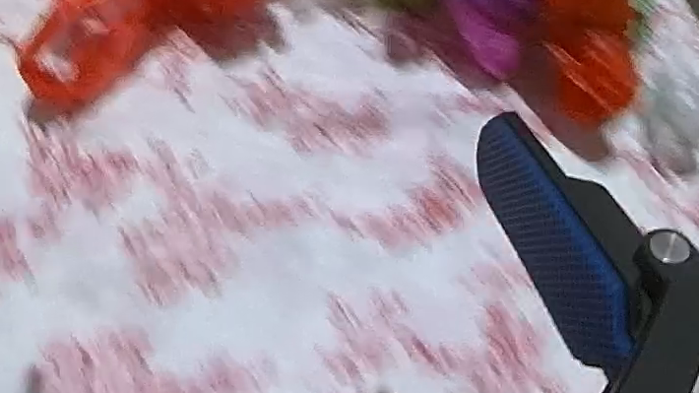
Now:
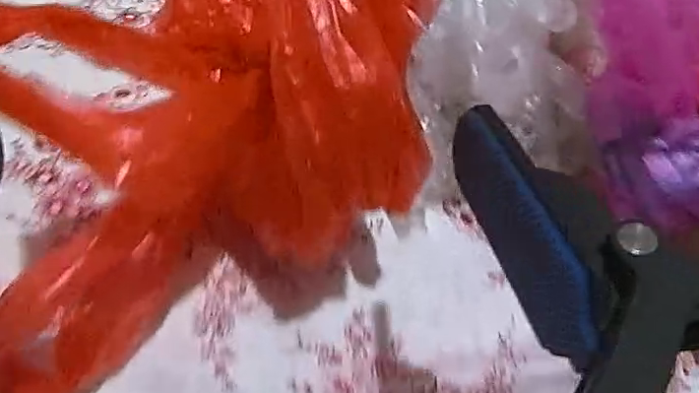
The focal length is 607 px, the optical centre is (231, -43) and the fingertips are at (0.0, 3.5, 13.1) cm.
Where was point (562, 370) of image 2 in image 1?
[425, 109]
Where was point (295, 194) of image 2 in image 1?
out of view
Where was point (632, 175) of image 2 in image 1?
out of view
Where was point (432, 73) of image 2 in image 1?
out of view
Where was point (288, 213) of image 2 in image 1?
out of view
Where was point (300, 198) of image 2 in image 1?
out of view
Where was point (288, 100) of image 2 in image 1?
out of view
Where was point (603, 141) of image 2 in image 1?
out of view
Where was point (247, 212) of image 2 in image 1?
out of view
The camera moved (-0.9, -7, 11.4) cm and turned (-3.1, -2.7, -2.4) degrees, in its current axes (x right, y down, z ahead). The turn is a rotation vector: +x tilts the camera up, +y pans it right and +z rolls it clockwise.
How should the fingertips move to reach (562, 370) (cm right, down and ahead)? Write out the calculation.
Match in image 1: (425, 109)
Lens distortion: too large to triangulate
Estimated depth ≈ 13.9 cm
Right of the camera ≈ 10.6 cm
Down from the camera ≈ 13.3 cm
Offset = (right, down, depth) - fingertips = (10.6, 13.3, 13.9) - (0.0, 3.5, 13.1) = (10.6, 9.8, 0.8) cm
Would closing now pinch that exact spot? no
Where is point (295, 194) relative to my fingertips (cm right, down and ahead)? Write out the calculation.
Match in image 1: out of view, so can't triangulate
Estimated depth ≈ 13.7 cm
Right of the camera ≈ 1.5 cm
Down from the camera ≈ 5.7 cm
Offset = (right, down, depth) - fingertips = (1.5, 5.7, 13.7) - (0.0, 3.5, 13.1) = (1.5, 2.2, 0.6) cm
Would closing now pinch that exact spot? no
